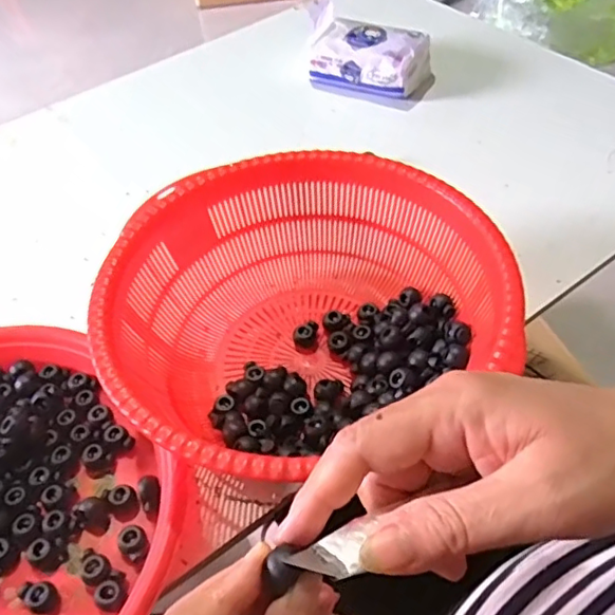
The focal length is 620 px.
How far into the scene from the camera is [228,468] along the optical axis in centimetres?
28.0

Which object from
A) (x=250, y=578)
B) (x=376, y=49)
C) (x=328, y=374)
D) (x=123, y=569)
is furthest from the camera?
(x=376, y=49)

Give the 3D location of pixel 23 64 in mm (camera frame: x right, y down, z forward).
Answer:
(-790, -675, 1713)

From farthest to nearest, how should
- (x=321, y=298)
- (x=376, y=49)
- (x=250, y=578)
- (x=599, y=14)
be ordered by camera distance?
(x=599, y=14) → (x=376, y=49) → (x=321, y=298) → (x=250, y=578)

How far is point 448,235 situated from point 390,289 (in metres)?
0.066

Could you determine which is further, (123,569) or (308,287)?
(308,287)

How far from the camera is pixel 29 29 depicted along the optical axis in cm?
182.7

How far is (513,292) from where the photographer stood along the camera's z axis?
33.0 cm

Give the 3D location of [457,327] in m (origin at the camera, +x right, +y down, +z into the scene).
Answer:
(0.089, 0.012, 0.371)

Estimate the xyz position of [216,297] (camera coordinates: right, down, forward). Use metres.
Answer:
(-0.065, -0.007, 0.438)

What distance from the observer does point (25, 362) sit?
1.345 ft

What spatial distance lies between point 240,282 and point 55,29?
5.676 ft

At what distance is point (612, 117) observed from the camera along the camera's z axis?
0.594 m

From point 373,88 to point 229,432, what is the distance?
0.383 meters

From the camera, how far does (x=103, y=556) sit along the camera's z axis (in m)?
0.335

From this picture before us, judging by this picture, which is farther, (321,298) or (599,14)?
(599,14)

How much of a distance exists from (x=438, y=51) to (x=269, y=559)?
58.6 centimetres

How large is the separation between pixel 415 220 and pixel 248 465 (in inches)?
8.23

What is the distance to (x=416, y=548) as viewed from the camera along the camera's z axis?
19.0cm

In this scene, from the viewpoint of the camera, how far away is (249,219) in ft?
1.418

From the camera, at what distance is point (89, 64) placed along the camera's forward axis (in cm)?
169.3

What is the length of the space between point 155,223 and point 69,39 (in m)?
1.692
